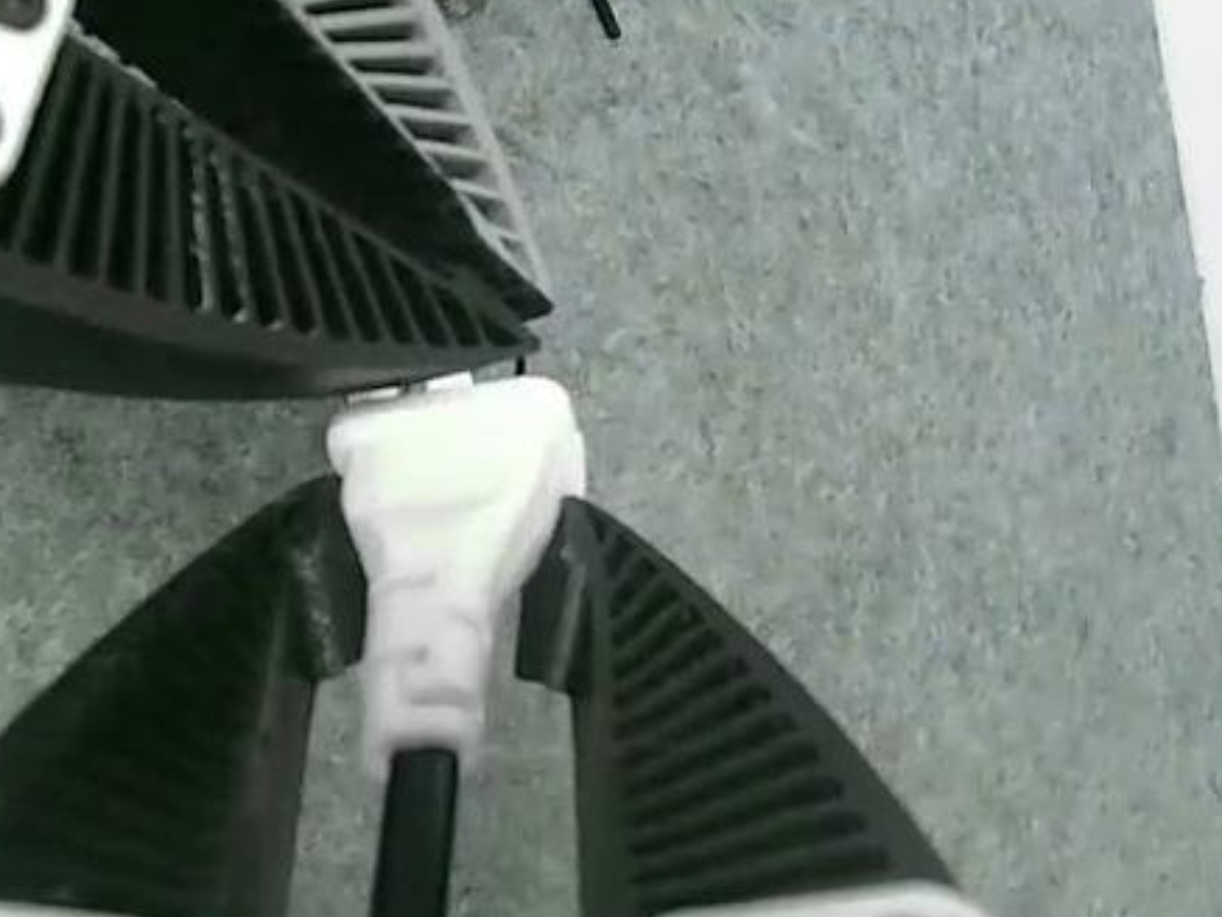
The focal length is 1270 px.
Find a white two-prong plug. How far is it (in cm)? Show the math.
Location: (451, 482)
Opposite edges: (447, 379), (486, 698)
Size in the image = sqrt((486 - 447)^2 + (698 - 379)^2) = 321 px
True size ≈ 3.3 cm
Depth = focal length * true size / size in the image = 1270 * 3.3 / 321 = 13.1 cm
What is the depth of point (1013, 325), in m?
0.45
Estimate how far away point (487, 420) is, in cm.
13.3
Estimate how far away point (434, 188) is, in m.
0.14
